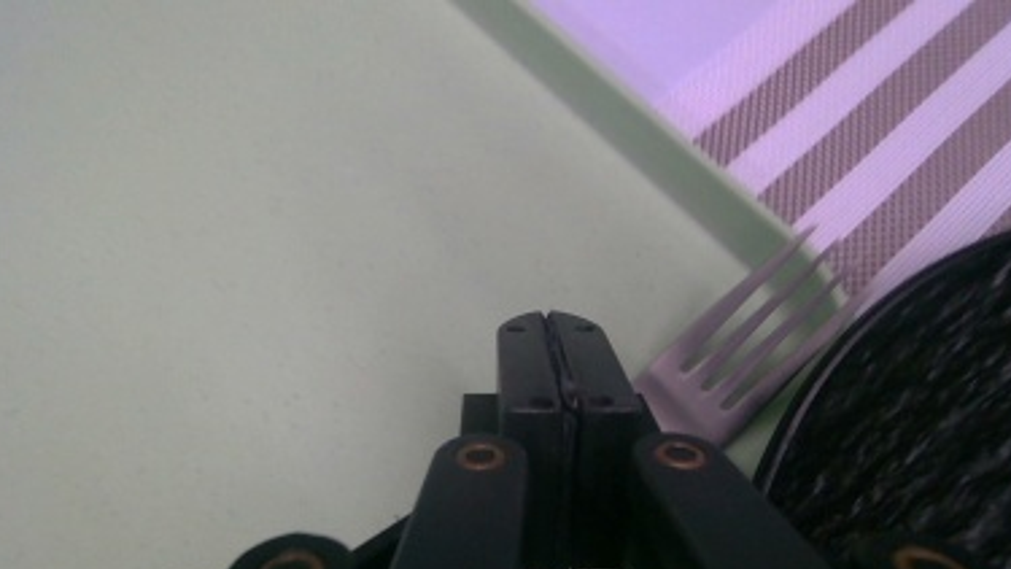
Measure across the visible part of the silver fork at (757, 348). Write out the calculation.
Real span ≈ 2.4 cm
Edges: (714, 305), (789, 379)
Span in the image = sqrt((789 - 714)^2 + (379 - 305)^2) = 105 px
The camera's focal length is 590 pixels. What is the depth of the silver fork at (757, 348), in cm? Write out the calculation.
Distance = focal length * real span / span in the image = 590 * 2.4 / 105 = 13.5 cm
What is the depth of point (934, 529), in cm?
11.5
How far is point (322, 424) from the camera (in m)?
0.14
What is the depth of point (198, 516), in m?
0.13
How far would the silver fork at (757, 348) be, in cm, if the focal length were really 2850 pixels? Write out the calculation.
Distance = focal length * real span / span in the image = 2850 * 2.4 / 105 = 65.1 cm
